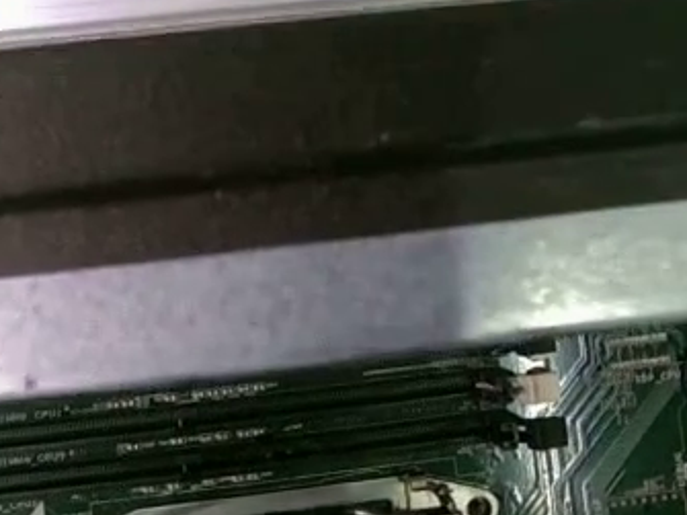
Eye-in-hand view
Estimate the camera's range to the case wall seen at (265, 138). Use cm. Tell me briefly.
That's 4.2 centimetres.

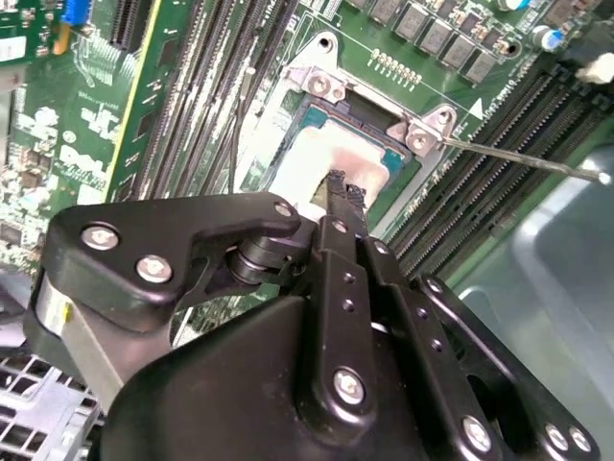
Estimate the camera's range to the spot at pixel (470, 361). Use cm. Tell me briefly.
That's 10.2 centimetres.

